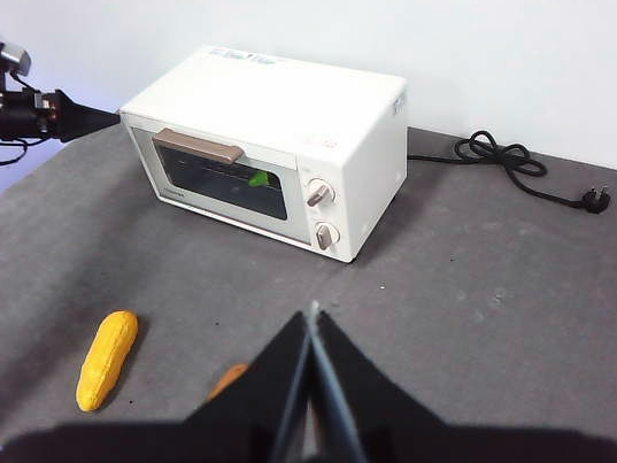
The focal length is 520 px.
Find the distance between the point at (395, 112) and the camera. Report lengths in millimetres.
~697 mm
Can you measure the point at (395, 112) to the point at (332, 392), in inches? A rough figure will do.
~25 in
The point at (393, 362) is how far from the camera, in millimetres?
~633 mm
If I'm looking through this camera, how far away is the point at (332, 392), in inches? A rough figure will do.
~4 in
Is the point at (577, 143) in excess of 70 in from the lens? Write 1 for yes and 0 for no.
0
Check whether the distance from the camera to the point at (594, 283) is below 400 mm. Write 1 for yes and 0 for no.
0
